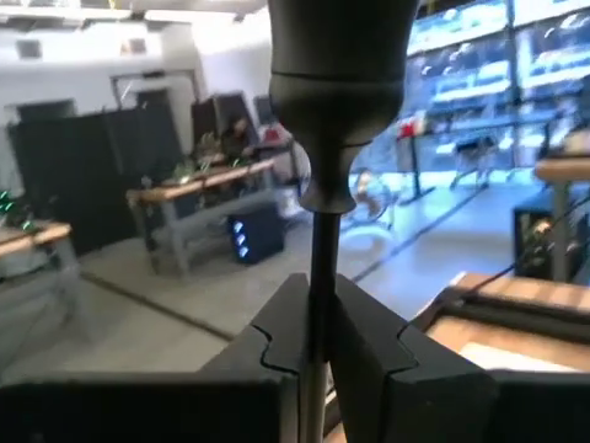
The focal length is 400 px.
Estimate, in the real 3D scene, the distance from pixel x=503, y=316 to the cup located at x=339, y=60. I need it in m. Tell me briefly.
0.77 m
Need depth of pixel x=503, y=316 from the camera. I need it in m. Answer in a sentence.
Its depth is about 0.72 m.
Please identify which of pixel x=503, y=229 and the cup located at x=339, y=60 is nearest the camera. Tell me briefly.
The cup located at x=339, y=60, it seems.
Pixel x=59, y=117: less than 2 m from camera? Write 1 for yes and 0 for no.
0
How far would I have to move to get from pixel x=503, y=229 to pixel x=59, y=117 in a straight line in m? Answer in a sentence.
The distance is about 4.75 m.
is pixel x=123, y=223 nearer to camera compared to pixel x=0, y=225
Write 1 for yes and 0 for no.
0
Which is farther away in this picture, pixel x=566, y=60 or pixel x=405, y=303? Answer in a sentence.
Pixel x=566, y=60 is deeper.
What's the 3D distance pixel x=123, y=223 to pixel x=566, y=60 in m? Answer in a sentence.
They're about 5.21 m apart.
